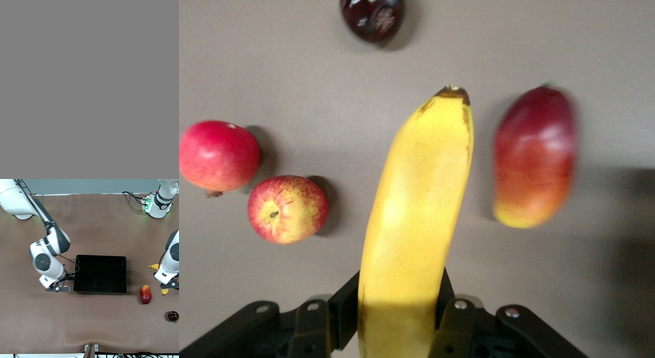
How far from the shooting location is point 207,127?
0.302 meters

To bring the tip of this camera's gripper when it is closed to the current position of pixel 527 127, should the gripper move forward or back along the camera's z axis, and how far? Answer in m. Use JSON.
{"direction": "forward", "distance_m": 0.060}

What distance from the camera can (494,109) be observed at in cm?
28.1

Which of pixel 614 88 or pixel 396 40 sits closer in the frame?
pixel 614 88

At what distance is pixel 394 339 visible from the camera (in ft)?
0.400

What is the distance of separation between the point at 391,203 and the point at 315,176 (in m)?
0.254

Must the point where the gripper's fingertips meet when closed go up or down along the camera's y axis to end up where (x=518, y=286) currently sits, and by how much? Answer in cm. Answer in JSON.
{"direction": "down", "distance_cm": 4.6}

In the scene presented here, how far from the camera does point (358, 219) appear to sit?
13.18 inches

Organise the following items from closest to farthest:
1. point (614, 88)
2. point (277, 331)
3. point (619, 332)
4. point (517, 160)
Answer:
point (277, 331) < point (517, 160) < point (614, 88) < point (619, 332)

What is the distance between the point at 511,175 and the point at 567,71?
11.5 cm

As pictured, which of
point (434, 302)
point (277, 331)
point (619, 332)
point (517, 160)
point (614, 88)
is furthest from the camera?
point (619, 332)

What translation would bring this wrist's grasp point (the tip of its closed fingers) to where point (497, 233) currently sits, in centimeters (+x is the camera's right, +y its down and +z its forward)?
(9.1, -1.0, 13.2)

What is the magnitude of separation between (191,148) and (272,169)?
84mm

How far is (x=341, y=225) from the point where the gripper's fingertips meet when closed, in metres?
0.195

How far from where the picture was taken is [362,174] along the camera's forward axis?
0.326 m

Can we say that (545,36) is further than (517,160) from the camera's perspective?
Yes

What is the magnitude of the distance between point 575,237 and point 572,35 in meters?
0.187

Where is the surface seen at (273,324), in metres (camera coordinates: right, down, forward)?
(-0.052, 0.051, 0.103)

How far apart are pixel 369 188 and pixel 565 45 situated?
9.42 inches

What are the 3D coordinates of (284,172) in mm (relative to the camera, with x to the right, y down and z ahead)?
(-165, -13, 352)

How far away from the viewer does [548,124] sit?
220 millimetres

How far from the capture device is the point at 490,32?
0.273 m

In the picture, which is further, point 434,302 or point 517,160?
point 517,160

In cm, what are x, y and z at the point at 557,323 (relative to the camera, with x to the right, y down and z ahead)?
(14.2, 14.4, 29.2)

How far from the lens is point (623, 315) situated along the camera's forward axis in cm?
27.5

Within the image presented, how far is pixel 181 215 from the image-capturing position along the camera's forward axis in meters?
0.406

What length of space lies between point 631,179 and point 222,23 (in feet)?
1.575
